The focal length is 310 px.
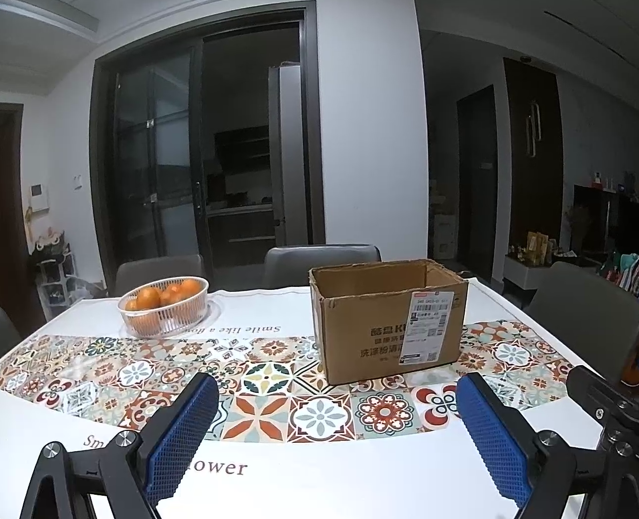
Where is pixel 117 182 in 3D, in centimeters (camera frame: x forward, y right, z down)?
(170.7, -138.4, -55.8)

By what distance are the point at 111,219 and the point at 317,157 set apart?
57.85 inches

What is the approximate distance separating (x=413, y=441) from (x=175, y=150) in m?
1.924

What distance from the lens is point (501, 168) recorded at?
7.956 ft

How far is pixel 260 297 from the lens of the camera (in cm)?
83.4

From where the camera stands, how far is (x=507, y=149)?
7.431 ft

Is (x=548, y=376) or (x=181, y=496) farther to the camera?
(x=548, y=376)

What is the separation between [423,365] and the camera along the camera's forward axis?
1.496ft

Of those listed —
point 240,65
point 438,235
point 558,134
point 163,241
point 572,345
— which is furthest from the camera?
point 438,235

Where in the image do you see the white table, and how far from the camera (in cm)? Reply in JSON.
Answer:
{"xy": [320, 513], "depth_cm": 22.8}

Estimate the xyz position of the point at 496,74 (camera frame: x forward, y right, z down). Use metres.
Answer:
(2.160, 1.633, -1.838)

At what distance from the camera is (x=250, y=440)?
0.336m

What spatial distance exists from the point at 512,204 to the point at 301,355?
256.7 cm

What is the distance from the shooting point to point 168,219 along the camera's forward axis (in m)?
1.781

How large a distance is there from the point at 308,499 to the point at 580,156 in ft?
11.507

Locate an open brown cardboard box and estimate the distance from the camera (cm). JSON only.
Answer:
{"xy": [387, 317], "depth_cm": 42.0}

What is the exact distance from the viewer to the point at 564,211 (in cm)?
225.6

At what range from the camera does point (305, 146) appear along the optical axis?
1.614 metres

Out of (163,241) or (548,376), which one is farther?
(163,241)
